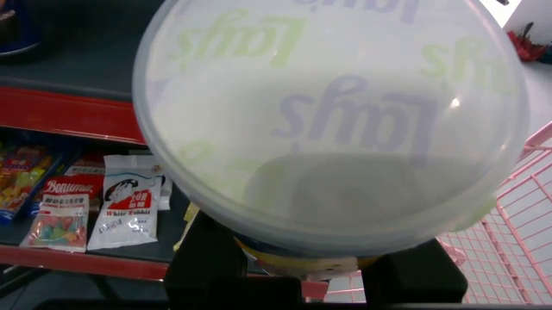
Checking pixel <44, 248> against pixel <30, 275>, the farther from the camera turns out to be pixel <30, 275>.
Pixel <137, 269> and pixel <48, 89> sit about 17.0 in from each other.
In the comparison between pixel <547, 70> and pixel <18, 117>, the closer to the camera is pixel <18, 117>.
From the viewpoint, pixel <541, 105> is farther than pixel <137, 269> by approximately 58.9 in.
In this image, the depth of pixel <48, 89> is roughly 10.4 in.
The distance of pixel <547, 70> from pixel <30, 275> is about 143.5 in.
